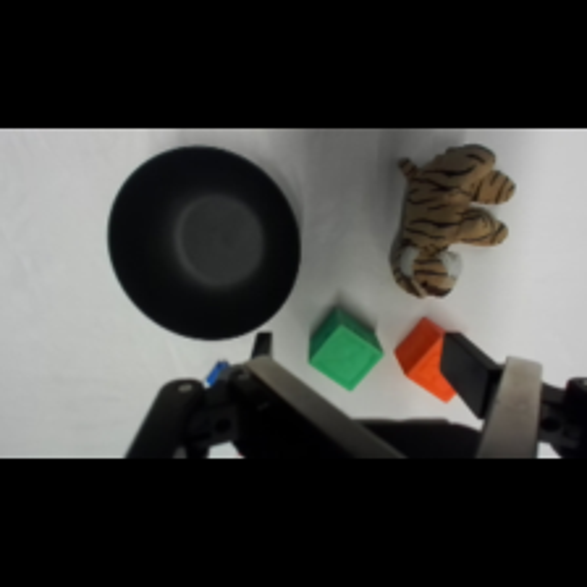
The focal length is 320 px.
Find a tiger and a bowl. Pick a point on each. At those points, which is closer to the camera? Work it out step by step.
Tiger: pixel (446, 216), depth: about 26.1 cm
Bowl: pixel (203, 239), depth: about 33.7 cm
Compare the depths: 26.1 < 33.7
Answer: tiger
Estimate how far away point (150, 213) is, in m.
0.305
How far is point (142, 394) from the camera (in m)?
0.398
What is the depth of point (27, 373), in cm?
39.8
